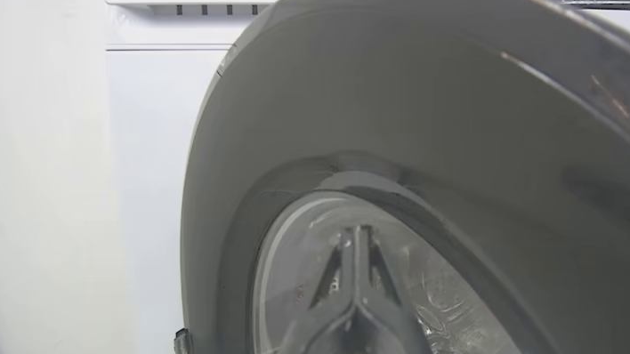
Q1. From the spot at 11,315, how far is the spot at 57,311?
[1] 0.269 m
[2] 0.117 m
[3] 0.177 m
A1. 2

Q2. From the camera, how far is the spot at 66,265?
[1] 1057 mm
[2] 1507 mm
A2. 1

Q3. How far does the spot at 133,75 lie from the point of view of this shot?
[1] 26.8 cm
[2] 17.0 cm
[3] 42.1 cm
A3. 3

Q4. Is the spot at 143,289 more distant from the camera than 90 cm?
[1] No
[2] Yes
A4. 1

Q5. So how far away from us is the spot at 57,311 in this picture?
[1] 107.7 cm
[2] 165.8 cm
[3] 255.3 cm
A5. 1

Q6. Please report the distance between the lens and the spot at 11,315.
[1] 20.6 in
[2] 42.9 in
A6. 2

